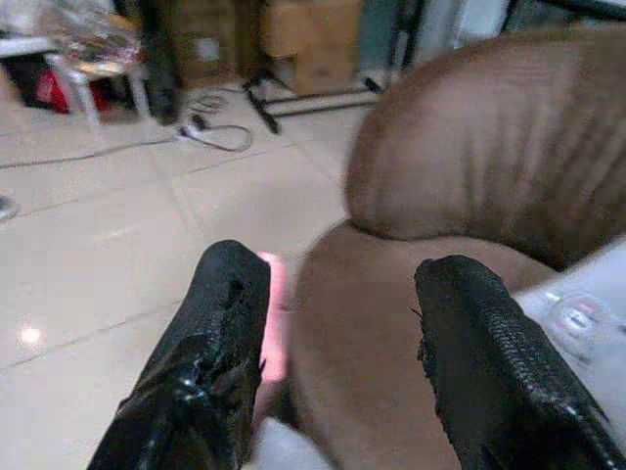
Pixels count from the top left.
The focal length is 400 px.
| the spot at pixel (264,313)/the spot at pixel (95,388) closer to camera | The spot at pixel (264,313). |
| the spot at pixel (335,405) or the spot at pixel (498,326) farther away | The spot at pixel (335,405). |
| dist the spot at pixel (62,408) to the spot at pixel (95,388) | 7.0 cm. |
| depth reading for the spot at pixel (503,306) | 7.2 cm. |
| camera range to the spot at pixel (62,408) | 85.4 cm. |
| the spot at pixel (195,283) depth value | 7.8 cm. |
